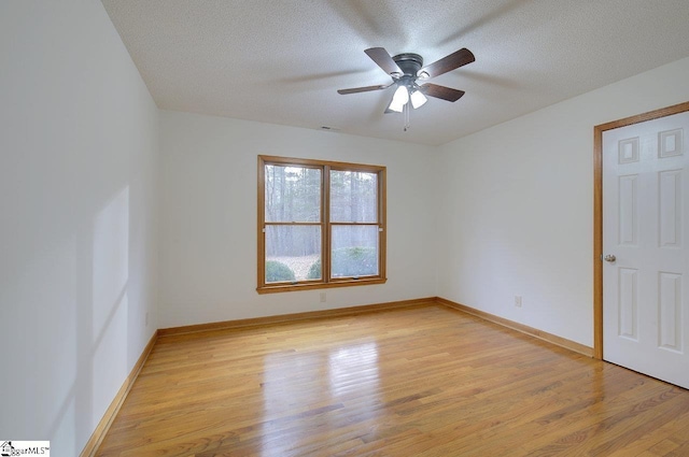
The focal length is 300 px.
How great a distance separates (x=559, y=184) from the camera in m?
3.22

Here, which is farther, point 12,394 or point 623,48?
point 623,48

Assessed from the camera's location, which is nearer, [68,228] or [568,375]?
[68,228]

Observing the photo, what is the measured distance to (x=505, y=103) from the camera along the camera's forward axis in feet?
10.7

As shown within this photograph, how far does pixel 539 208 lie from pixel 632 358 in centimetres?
162

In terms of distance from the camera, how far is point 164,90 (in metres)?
2.94

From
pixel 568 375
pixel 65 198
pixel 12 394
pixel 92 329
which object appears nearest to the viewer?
pixel 12 394

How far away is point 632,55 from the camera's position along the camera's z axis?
7.57 feet

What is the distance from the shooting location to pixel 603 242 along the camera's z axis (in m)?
2.85

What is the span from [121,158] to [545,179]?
13.3ft

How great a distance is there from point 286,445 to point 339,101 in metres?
3.01

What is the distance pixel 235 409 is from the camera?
81.0 inches

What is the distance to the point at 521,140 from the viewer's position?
11.9 feet

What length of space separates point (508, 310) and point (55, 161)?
14.3 ft

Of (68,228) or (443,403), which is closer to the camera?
(68,228)

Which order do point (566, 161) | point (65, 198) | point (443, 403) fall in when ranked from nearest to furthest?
1. point (65, 198)
2. point (443, 403)
3. point (566, 161)

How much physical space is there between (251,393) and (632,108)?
4.02 meters

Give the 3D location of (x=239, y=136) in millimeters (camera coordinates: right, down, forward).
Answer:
(-1317, -1162, 3742)

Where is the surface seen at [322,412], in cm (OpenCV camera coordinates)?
(-15, 124, 202)

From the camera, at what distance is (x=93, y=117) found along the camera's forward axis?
1638 millimetres

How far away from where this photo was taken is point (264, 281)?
3.87 m

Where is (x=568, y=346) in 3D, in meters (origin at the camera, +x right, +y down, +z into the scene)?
(2.32, 1.22, 3.08)

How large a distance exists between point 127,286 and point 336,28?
7.96ft
